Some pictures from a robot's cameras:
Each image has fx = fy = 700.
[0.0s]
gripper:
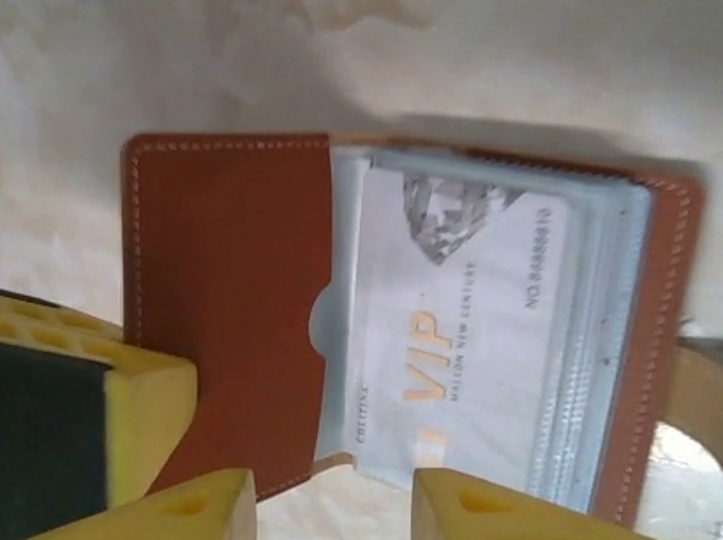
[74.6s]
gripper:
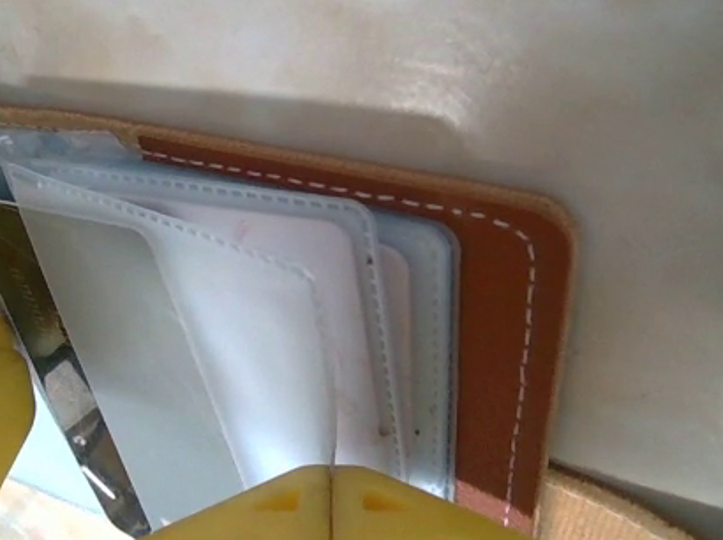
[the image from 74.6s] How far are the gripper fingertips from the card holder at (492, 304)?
About 0.037 meters from the card holder at (492, 304).

